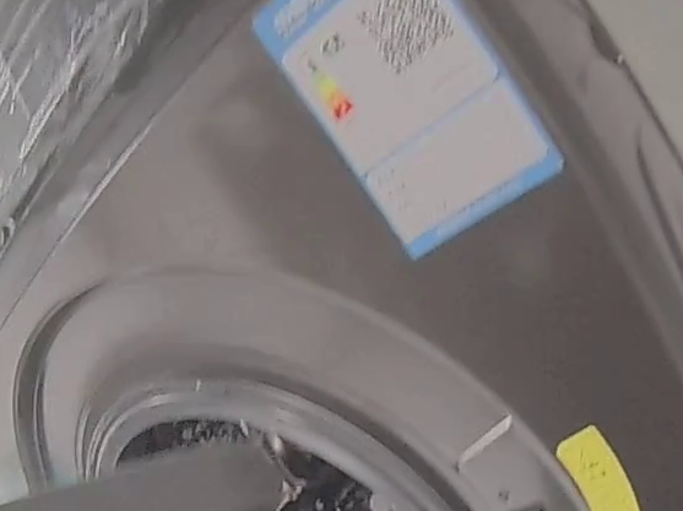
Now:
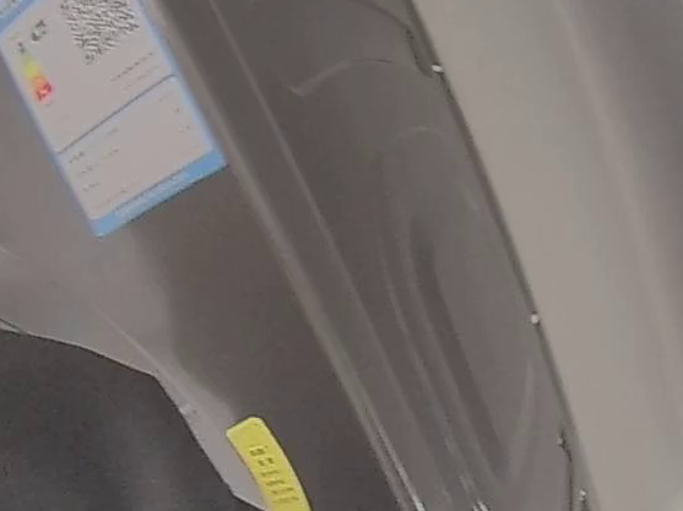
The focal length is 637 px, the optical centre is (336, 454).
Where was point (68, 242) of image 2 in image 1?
[377, 268]
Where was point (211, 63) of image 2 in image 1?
[531, 65]
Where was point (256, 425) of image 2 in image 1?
[591, 437]
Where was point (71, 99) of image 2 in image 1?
[377, 115]
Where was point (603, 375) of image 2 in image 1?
out of view
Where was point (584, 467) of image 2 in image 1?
out of view
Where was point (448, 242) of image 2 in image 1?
out of view
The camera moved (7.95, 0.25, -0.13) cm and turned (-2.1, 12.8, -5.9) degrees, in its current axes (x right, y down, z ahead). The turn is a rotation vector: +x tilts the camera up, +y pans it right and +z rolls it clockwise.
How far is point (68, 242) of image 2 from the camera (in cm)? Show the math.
In image 1: (377, 268)
Lens distortion: too large to triangulate
Depth by eye: about 24.6 cm
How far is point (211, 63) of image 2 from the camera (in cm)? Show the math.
In image 1: (531, 65)
Lens distortion: too large to triangulate
Depth by eye: about 19.8 cm
